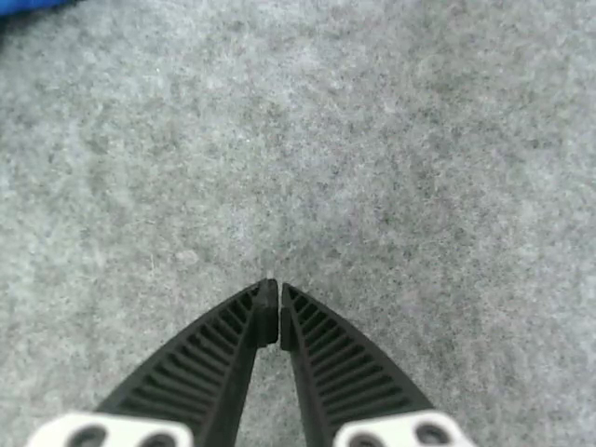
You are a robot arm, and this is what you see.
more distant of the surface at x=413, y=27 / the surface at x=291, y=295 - The surface at x=413, y=27.
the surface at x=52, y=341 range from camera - 13.4 cm.
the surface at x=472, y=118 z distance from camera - 14.3 cm.
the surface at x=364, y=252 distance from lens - 13.8 cm.
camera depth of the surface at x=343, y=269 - 13.8 cm.
